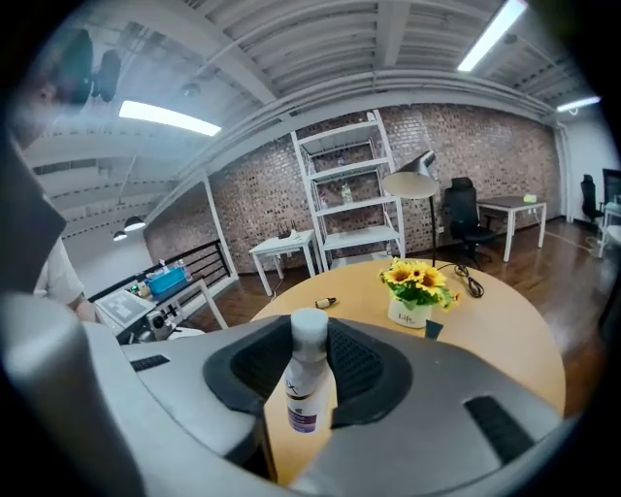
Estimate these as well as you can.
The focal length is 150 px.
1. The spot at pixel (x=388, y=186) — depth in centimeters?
36 centimetres
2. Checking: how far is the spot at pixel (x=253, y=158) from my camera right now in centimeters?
234 centimetres
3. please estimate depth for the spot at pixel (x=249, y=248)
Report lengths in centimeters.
291 centimetres
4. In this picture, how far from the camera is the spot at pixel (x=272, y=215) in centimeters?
255 centimetres
